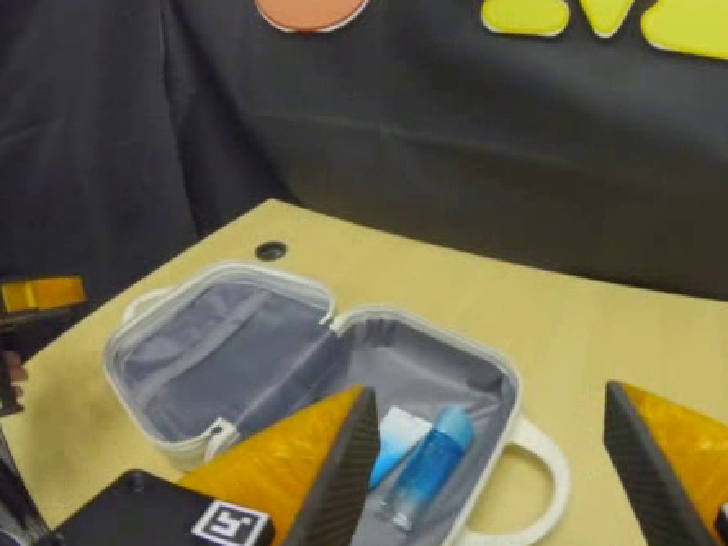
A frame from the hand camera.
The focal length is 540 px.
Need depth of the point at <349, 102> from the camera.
I'd estimate 800 mm.
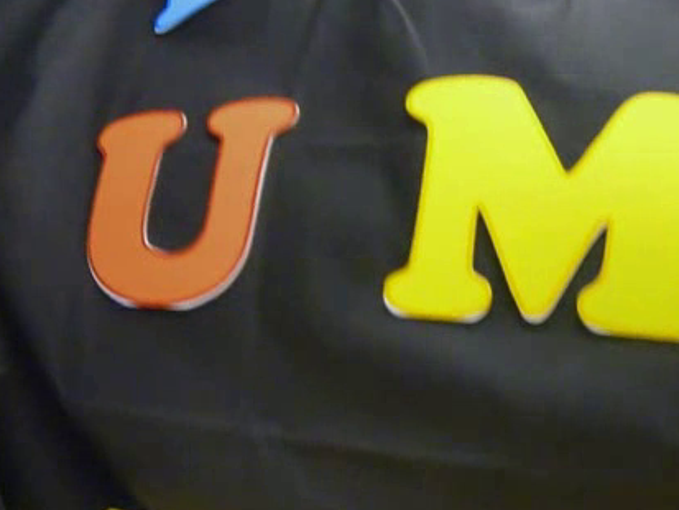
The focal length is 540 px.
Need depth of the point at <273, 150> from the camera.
I'd estimate 607 mm.
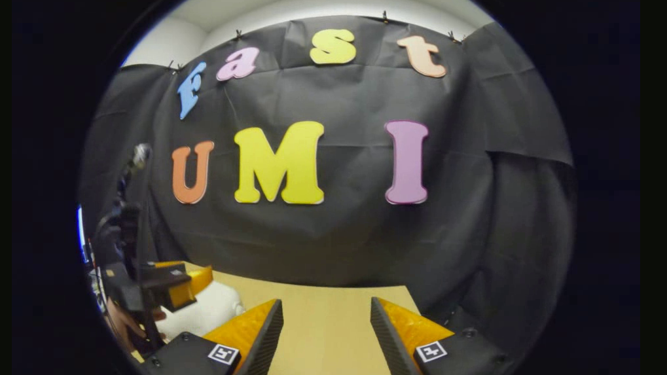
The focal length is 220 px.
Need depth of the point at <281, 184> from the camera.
I'd estimate 738 mm.
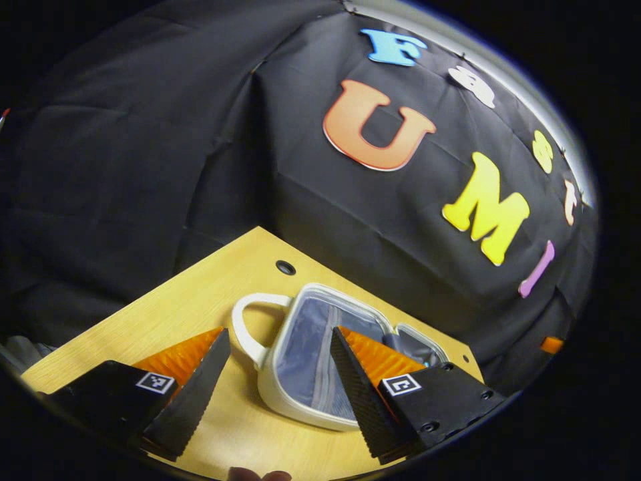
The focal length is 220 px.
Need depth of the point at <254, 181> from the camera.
I'd estimate 565 mm.
